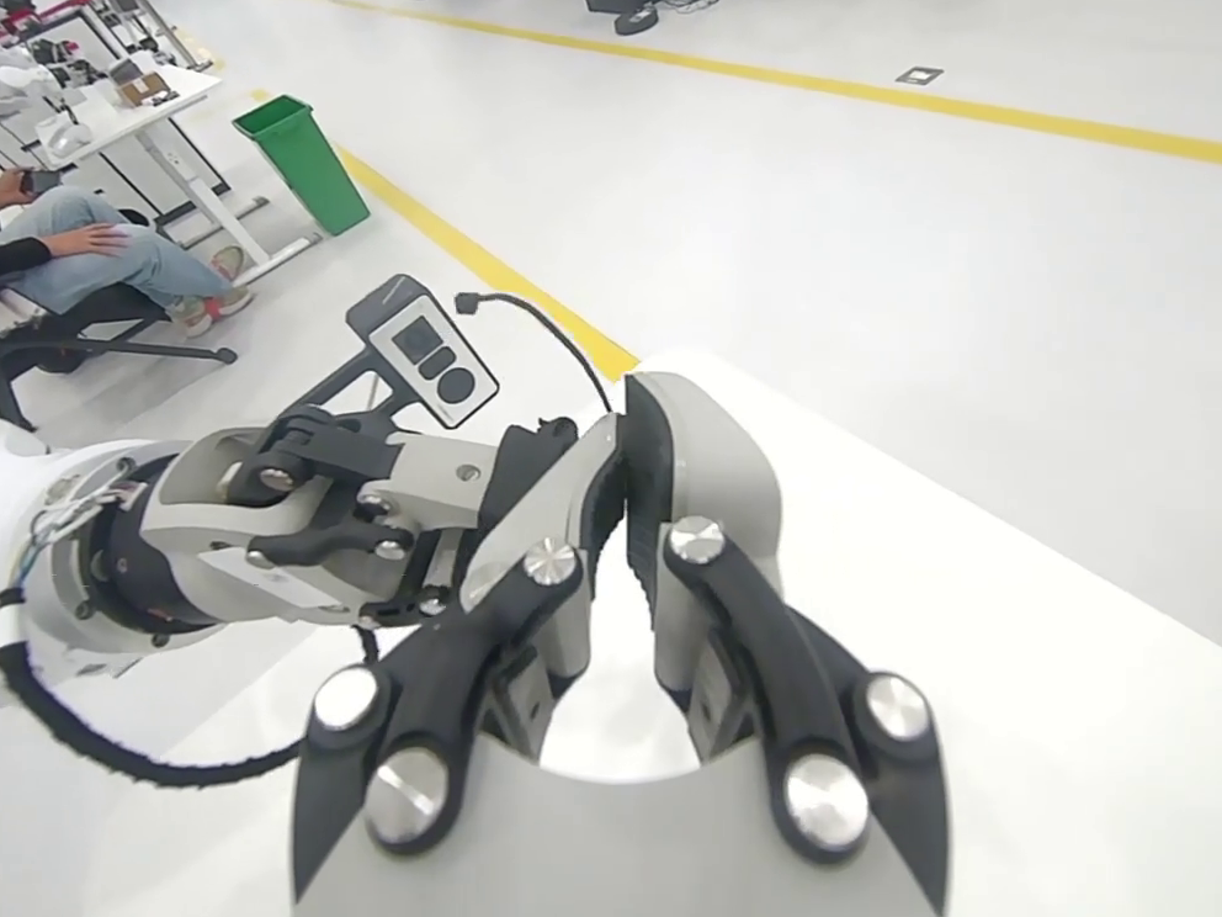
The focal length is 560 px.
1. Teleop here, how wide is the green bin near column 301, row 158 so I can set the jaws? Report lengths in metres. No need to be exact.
About 0.23 metres across.
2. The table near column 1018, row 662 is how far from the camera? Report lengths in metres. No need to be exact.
I'd estimate 0.31 metres.
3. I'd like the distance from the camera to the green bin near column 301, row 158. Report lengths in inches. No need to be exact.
Looks like 83 inches.
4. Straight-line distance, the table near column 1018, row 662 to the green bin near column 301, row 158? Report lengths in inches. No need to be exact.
The distance is about 101 inches.
